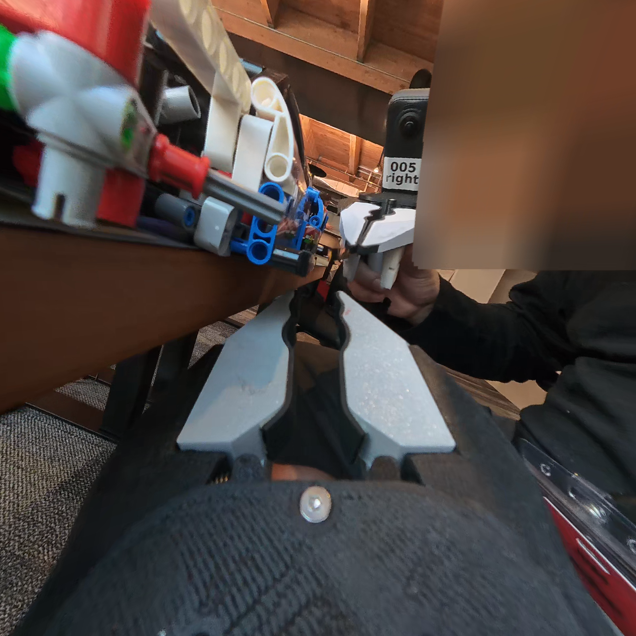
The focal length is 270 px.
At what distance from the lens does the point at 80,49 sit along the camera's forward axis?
29mm

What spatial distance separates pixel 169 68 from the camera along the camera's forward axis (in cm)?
7.6

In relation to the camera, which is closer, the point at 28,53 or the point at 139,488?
the point at 28,53

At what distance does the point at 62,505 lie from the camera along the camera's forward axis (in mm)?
580

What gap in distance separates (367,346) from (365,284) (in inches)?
7.17

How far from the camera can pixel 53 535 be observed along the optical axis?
0.530m

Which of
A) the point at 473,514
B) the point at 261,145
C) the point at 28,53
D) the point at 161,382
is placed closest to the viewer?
the point at 28,53

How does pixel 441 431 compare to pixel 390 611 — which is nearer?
pixel 390 611

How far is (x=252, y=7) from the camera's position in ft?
11.417

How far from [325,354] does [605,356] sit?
0.928 ft

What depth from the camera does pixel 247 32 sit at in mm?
3544

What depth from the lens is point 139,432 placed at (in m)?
0.066

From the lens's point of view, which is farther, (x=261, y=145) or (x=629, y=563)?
(x=629, y=563)

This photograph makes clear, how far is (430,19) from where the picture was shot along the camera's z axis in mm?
2889

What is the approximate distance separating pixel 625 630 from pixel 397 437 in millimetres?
258

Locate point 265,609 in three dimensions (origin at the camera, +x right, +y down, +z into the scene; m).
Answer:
(-0.008, 0.042, 0.039)

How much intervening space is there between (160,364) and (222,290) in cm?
98.3

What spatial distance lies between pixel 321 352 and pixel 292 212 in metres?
0.291

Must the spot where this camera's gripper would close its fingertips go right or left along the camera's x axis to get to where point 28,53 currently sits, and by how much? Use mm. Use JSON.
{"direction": "left", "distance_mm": 31}

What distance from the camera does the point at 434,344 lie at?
350 millimetres

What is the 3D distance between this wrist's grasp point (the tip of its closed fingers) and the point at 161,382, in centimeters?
100.0

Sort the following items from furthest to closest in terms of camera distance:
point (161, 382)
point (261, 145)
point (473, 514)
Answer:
1. point (161, 382)
2. point (261, 145)
3. point (473, 514)

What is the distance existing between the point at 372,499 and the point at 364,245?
13.8 centimetres

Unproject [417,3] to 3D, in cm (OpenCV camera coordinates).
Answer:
(104.0, -329.3, 279.7)

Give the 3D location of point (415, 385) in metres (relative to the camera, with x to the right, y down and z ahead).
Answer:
(0.029, 0.020, 0.079)

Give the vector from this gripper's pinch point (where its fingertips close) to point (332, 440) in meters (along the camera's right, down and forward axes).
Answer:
(0.013, 0.118, 0.072)

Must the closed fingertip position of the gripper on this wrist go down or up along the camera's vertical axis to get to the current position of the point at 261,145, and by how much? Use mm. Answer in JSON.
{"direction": "up", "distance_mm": 33}
